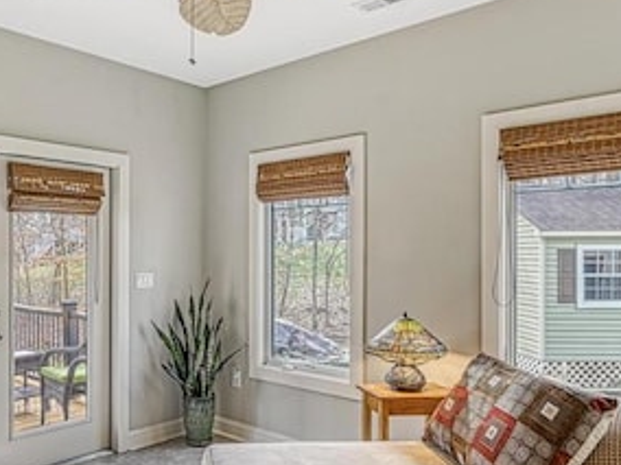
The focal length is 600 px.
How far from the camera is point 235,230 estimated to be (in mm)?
4253

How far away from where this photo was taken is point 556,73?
3.12m

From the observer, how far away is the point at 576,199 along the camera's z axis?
312 cm

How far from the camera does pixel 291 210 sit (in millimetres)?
4112

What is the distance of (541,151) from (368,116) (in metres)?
1.00

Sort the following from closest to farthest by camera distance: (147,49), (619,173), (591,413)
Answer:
1. (591,413)
2. (619,173)
3. (147,49)

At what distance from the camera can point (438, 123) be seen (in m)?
3.44

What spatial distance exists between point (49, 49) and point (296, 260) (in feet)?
6.76

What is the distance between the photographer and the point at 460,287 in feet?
10.9

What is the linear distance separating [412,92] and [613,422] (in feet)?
6.51

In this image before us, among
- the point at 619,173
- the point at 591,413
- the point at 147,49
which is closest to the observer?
the point at 591,413

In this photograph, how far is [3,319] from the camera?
3128 millimetres

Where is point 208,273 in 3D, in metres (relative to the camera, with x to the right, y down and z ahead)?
(-0.78, 0.31, 4.38)

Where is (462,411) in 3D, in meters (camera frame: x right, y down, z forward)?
(0.60, 0.75, 2.62)

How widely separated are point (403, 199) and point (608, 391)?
134 centimetres

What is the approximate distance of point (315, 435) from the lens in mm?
3828

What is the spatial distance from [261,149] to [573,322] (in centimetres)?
214

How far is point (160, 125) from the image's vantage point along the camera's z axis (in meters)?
4.11

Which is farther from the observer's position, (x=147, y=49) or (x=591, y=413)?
(x=147, y=49)

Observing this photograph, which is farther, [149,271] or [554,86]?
[149,271]

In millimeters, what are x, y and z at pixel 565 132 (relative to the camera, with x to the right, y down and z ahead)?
(1114, -450, 3029)

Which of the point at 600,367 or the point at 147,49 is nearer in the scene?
the point at 600,367

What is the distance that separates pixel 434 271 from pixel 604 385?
36.2 inches
